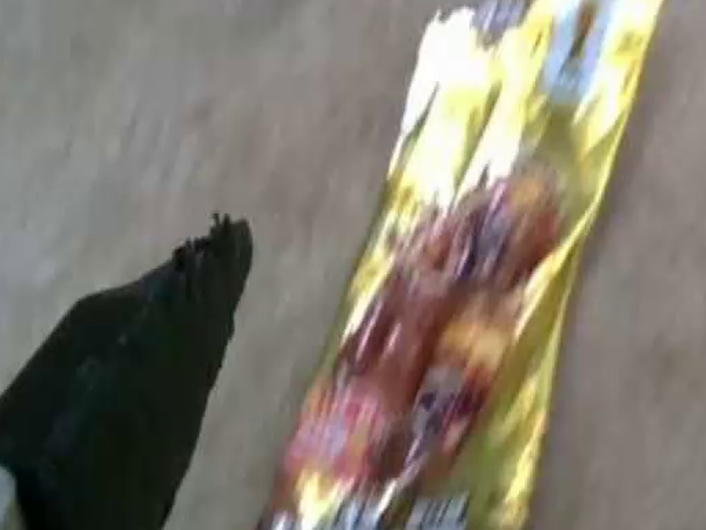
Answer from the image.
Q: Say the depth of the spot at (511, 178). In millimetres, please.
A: 202
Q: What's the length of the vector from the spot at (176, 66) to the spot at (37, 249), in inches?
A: 2.9
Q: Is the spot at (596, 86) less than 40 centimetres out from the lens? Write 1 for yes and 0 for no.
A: 1
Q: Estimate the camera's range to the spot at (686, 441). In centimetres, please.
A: 17.8
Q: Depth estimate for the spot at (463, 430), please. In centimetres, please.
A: 18.1
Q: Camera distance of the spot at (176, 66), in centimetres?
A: 28.4
